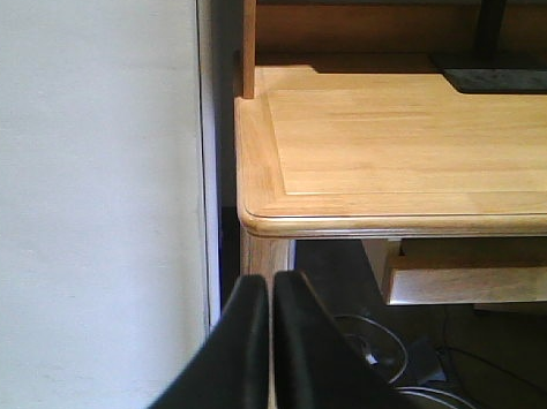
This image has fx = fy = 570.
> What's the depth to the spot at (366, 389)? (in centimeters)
I'd estimate 7.7 centimeters.
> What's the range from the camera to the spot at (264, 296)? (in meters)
I'd say 0.106 meters.
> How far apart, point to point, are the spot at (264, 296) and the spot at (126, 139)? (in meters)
approx 0.709 meters
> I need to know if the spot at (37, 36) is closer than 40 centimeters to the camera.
no
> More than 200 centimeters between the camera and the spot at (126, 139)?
no
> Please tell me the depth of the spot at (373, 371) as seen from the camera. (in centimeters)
About 8.3 centimeters from the camera.
